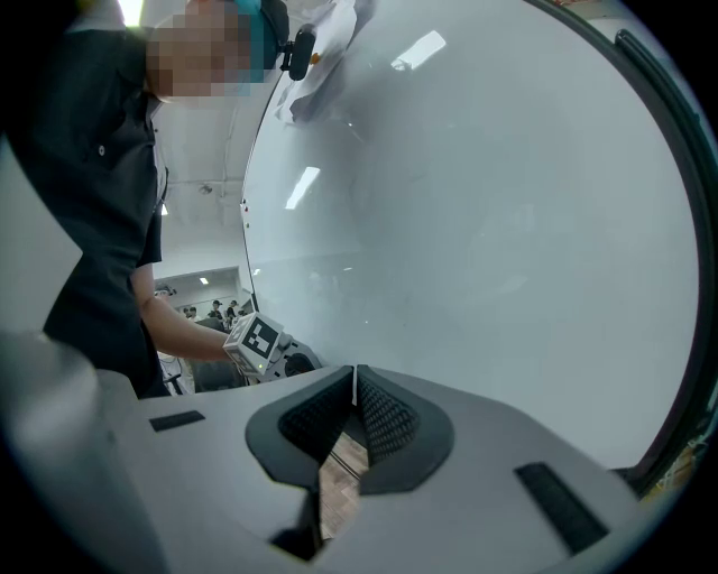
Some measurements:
Question: i need the depth for the spot at x=359, y=239
1: 260 millimeters 2: 181 millimeters
Answer: 2

Question: I want to know how far the spot at x=273, y=160 is from the spot at x=206, y=335.
1: 434 millimeters 2: 256 millimeters
Answer: 1

Question: So how far is the spot at x=232, y=177 from the spot at x=359, y=239?
1: 5381 millimeters 2: 1681 millimeters 3: 3008 millimeters 4: 9628 millimeters
Answer: 3

Question: The spot at x=232, y=177 is how far from the camera?
1: 729 millimeters 2: 1185 millimeters 3: 3127 millimeters 4: 1925 millimeters
Answer: 4

Question: Tell which is farther away: the spot at x=206, y=335 or the spot at x=273, y=160.
1: the spot at x=206, y=335 2: the spot at x=273, y=160
Answer: 2

Question: how far away is the spot at x=259, y=228 from the camera in this shot
1: 334 millimeters 2: 843 millimeters 3: 1338 millimeters 4: 531 millimeters
Answer: 4

Question: Distance between the spot at x=426, y=265 and the spot at x=350, y=308 please
1: 119 millimeters 2: 238 millimeters 3: 959 millimeters 4: 478 millimeters
Answer: 1

